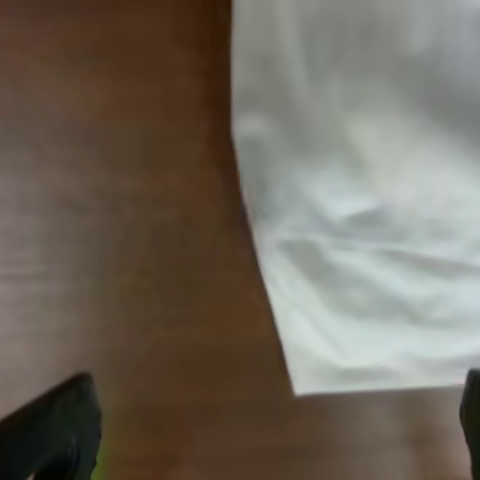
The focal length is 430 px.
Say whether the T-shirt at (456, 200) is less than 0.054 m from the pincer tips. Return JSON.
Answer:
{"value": false}
